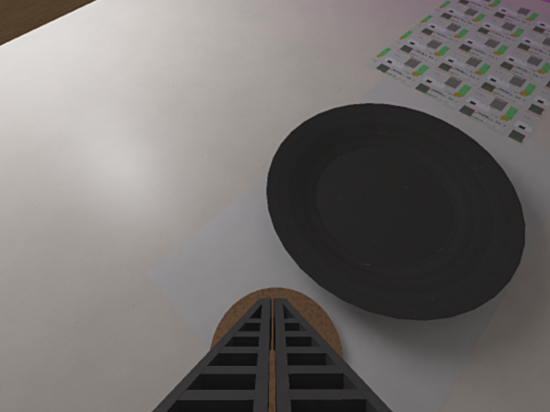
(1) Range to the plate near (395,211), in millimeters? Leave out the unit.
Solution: 284
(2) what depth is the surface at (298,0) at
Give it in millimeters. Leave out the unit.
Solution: 489
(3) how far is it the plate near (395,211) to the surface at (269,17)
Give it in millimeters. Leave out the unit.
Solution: 372
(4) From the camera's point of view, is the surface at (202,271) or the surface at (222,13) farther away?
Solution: surface at (222,13)
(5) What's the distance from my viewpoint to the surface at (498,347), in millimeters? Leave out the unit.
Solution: 229
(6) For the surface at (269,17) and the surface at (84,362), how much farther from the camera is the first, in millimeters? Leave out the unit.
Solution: 237
